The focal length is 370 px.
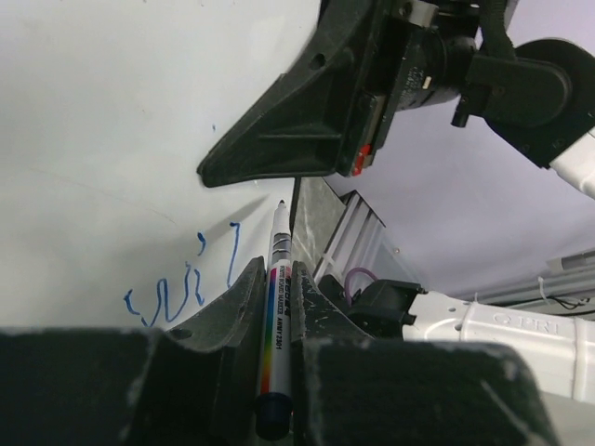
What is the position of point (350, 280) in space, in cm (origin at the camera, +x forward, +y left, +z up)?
(53.4, -8.0, -8.0)

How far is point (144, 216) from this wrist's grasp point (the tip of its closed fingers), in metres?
0.071

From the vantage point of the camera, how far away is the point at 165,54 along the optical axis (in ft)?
0.439

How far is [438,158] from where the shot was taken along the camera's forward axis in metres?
0.552

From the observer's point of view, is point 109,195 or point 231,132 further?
point 231,132

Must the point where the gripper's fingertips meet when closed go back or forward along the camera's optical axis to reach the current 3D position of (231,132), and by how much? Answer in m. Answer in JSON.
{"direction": "forward", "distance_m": 0.025}

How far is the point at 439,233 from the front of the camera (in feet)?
2.093

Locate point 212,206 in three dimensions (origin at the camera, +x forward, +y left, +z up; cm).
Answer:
(19.5, 4.5, 1.0)

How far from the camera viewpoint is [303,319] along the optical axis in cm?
8.8

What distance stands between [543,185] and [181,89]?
0.549 m

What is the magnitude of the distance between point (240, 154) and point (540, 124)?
16.9 centimetres

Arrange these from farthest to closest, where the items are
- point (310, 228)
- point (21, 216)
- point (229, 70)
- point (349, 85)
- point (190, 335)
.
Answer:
point (310, 228), point (349, 85), point (229, 70), point (21, 216), point (190, 335)

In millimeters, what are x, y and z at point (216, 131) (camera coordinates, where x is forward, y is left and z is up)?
(170, 37, 44)

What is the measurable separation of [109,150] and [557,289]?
2.181 feet

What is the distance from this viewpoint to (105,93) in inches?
5.06

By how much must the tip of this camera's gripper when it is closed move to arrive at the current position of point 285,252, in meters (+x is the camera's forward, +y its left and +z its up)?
(0.006, -0.002, 0.006)

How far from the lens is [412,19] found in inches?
6.44

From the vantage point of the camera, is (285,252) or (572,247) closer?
(285,252)

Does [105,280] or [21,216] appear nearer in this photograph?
[21,216]

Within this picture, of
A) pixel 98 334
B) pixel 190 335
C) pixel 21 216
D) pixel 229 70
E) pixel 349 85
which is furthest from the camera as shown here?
pixel 349 85

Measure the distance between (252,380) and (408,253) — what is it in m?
0.637

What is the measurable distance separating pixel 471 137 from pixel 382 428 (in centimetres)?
55.9

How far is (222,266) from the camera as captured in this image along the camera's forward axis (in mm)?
230

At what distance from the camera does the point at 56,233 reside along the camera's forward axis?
145 mm

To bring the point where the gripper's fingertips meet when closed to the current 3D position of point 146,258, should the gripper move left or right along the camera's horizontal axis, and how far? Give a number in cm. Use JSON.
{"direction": "left", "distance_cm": 7.0}

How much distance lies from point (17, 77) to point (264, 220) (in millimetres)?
146

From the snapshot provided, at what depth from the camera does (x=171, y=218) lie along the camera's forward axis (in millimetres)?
181
